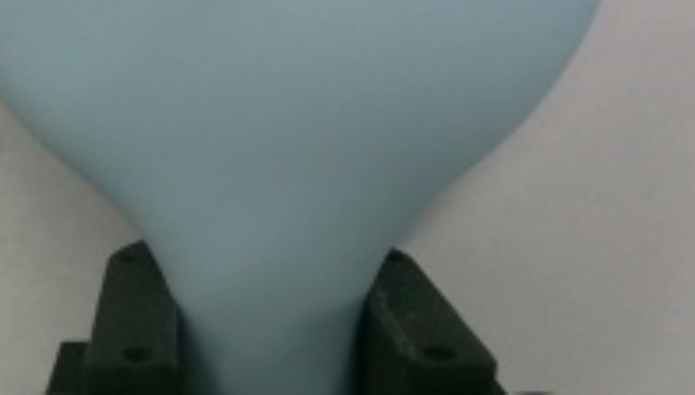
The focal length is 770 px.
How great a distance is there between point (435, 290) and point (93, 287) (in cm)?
5.1

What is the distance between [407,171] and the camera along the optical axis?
0.079m

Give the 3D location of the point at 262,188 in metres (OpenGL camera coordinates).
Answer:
(-0.008, 0.001, -0.075)

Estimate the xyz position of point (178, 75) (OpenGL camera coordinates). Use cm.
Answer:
(-1.6, 1.1, -7.1)

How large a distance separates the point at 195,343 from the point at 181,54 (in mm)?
30

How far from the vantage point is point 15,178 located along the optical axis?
0.106 m

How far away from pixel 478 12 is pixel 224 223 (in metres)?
0.031

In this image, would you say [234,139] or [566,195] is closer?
[234,139]

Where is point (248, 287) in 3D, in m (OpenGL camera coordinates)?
(-0.010, -0.009, -0.077)

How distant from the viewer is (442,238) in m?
0.120

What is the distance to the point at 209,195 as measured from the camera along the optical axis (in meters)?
0.075

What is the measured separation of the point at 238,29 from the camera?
0.070 metres

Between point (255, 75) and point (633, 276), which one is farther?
point (633, 276)

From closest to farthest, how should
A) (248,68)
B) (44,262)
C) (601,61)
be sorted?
(248,68) → (44,262) → (601,61)

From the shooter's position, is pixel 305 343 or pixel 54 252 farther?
pixel 54 252

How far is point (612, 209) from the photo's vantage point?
12.6 cm

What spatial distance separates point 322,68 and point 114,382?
0.114ft

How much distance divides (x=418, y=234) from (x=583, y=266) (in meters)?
0.026

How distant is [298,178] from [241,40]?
0.014m

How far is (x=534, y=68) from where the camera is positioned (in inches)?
3.16

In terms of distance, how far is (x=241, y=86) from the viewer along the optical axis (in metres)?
0.072

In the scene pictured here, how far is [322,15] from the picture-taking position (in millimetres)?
71

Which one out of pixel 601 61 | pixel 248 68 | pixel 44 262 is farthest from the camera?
pixel 601 61
